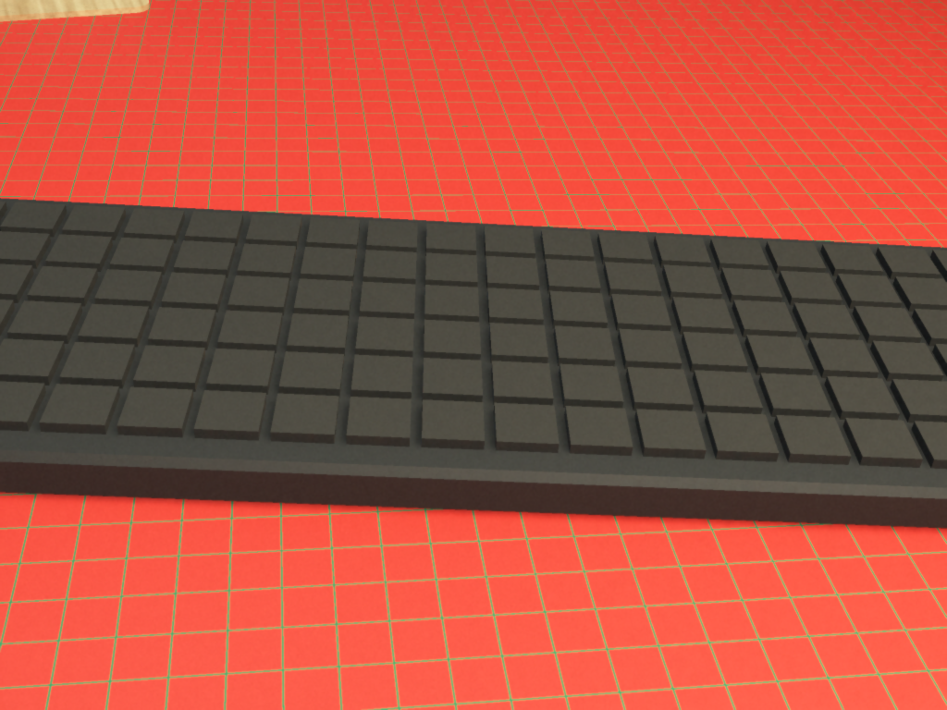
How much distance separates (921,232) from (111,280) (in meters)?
0.293

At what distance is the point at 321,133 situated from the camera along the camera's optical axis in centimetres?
47.8

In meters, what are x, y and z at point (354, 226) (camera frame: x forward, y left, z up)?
(0.383, 0.039, 0.042)

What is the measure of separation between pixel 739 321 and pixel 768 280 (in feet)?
0.086

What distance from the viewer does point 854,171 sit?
1.588ft

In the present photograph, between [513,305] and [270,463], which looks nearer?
[270,463]

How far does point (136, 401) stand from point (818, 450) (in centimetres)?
17.6

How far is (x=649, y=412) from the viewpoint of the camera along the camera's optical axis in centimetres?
31.4

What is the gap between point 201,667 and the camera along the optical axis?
0.256m

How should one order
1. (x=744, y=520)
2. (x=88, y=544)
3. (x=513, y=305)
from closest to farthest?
(x=88, y=544) → (x=744, y=520) → (x=513, y=305)

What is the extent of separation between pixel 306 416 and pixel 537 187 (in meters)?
0.183

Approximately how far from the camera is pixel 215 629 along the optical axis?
26.5cm

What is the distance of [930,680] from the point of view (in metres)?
0.268

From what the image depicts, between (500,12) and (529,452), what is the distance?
368mm

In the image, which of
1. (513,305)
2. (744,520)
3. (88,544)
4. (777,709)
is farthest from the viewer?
(513,305)

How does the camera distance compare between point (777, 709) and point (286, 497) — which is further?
point (286, 497)

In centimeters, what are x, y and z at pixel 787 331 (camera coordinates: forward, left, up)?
(35.1, -9.3, 0.7)

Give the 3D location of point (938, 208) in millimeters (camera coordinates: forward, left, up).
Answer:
(462, -182, 57)

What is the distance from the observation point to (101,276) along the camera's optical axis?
354 millimetres

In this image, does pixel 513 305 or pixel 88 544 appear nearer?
pixel 88 544

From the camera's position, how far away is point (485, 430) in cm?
30.8

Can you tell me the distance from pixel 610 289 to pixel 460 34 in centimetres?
26.0

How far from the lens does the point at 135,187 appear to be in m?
0.430
